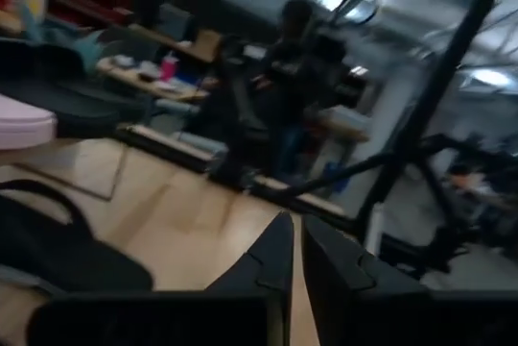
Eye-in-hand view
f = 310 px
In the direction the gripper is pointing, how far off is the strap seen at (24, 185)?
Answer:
26.8 cm
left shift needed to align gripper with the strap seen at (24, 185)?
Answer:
yes
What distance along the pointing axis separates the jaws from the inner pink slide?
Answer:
13.6 cm
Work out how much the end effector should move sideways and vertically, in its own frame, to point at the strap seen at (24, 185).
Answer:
32.4 cm to the left; 9.1 cm down
